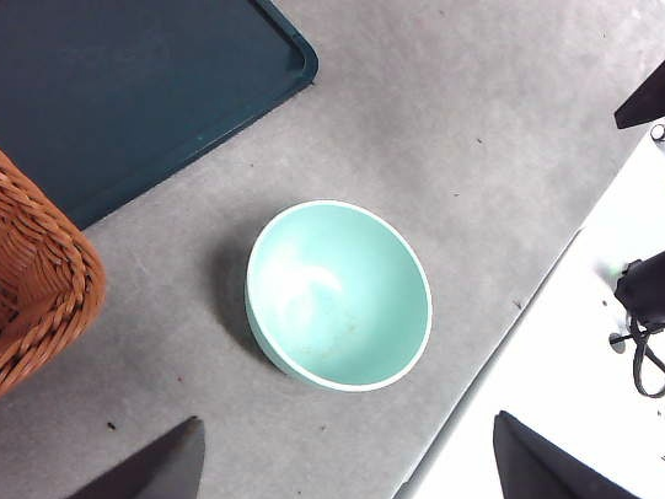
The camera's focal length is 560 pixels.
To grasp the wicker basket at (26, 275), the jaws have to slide left.
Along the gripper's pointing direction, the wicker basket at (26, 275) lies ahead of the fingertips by 159 mm.
